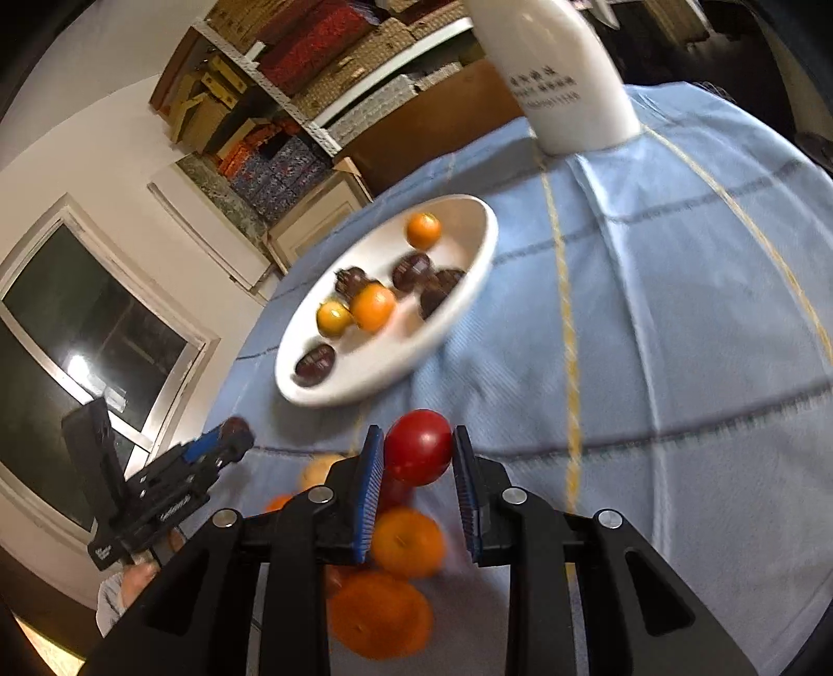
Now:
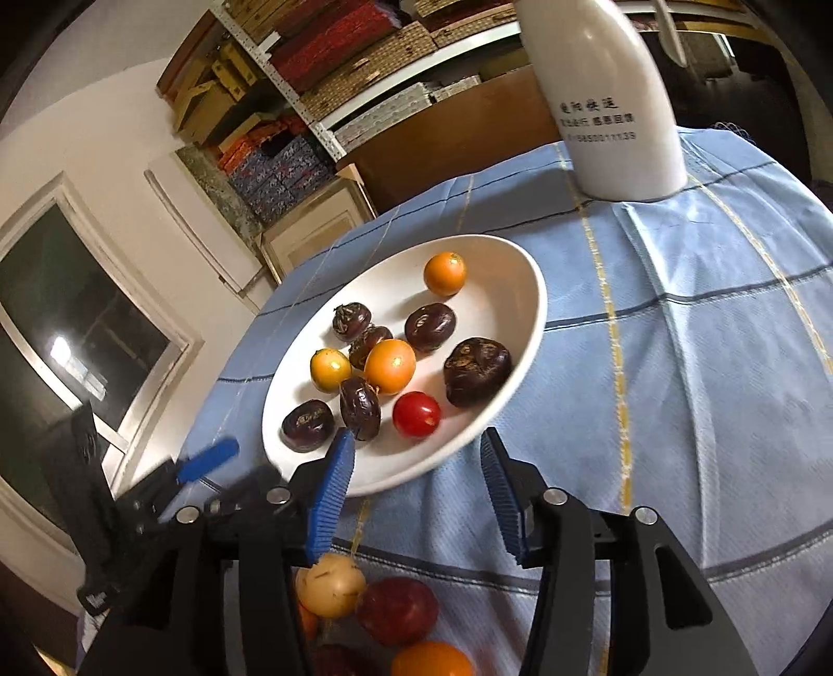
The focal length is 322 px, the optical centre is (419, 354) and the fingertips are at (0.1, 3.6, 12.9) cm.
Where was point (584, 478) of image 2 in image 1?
[531, 360]
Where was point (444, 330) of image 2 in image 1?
[422, 272]
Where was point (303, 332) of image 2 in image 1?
[308, 297]
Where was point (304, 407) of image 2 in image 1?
[312, 351]
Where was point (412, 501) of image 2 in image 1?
[397, 406]
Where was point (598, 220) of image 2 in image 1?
[555, 173]
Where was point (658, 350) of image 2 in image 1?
[597, 259]
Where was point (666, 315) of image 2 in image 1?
[603, 231]
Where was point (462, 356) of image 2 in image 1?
[429, 282]
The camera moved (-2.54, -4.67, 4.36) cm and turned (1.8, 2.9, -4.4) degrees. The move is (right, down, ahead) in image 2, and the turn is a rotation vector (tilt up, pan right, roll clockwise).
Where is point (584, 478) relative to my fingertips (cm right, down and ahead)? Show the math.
In image 1: (531, 360)
Lens distortion: too large to triangulate
Depth by eye: about 13.4 cm
Right of the camera: about 8.1 cm
Down from the camera: about 6.1 cm
From the fingertips = (right, down, depth) - fingertips = (8.1, 6.1, 13.4) - (0.1, 3.6, 12.9) = (8.0, 2.5, 0.5) cm
Between the fingers? no
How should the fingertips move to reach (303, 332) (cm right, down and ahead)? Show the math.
In image 1: (308, 297)
Lens distortion: too large to triangulate
Depth by eye: about 32.9 cm
Right of the camera: about -12.4 cm
Down from the camera: about -2.3 cm
From the fingertips = (right, down, depth) - fingertips = (-12.4, -2.3, 32.9) - (0.1, 3.6, 12.9) = (-12.5, -5.9, 20.0) cm
Between the fingers? no
